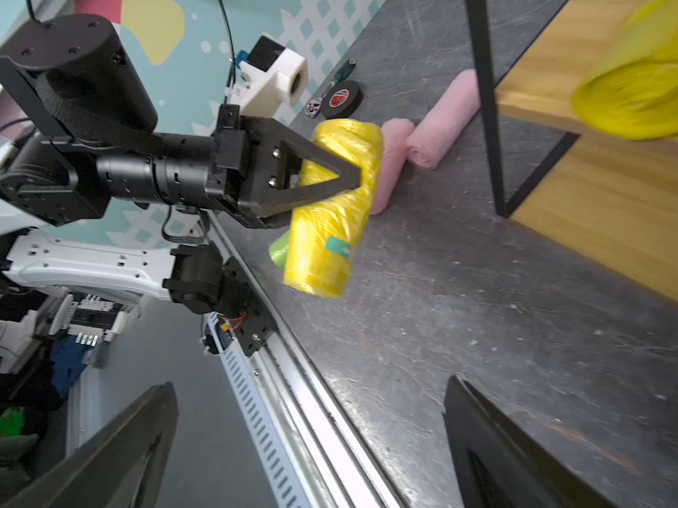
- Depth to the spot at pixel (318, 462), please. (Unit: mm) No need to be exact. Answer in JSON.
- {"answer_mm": 352}
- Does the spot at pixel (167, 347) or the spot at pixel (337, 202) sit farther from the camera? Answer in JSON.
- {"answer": "spot at pixel (167, 347)"}
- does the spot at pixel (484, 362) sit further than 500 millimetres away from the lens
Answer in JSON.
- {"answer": false}
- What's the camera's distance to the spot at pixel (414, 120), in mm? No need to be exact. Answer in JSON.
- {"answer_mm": 494}
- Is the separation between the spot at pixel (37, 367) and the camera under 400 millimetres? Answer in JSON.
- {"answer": false}
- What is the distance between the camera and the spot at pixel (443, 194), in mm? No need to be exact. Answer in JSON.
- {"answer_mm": 417}
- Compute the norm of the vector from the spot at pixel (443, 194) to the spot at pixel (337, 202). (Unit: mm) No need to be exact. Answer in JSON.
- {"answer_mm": 255}
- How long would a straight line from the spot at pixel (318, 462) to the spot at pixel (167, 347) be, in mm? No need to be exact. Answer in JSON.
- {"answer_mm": 401}
